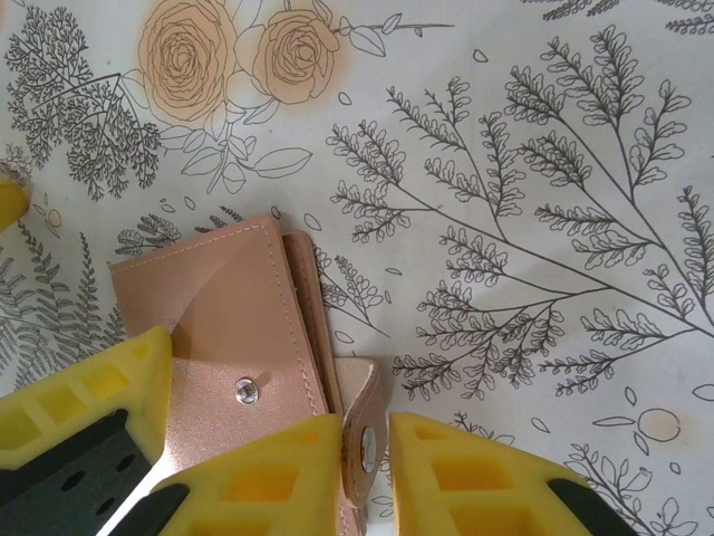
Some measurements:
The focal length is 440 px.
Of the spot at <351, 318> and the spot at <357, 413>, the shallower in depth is the spot at <357, 413>.
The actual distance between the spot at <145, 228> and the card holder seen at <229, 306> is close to 0.05 m.
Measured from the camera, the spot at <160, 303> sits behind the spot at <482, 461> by 0.08 m.
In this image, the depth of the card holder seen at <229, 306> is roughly 0.14 m.
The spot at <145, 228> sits 0.16 m from the camera.
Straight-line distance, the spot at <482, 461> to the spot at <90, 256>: 0.17 m.
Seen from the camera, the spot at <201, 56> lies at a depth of 0.14 m.
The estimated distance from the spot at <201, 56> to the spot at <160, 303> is 0.08 m.
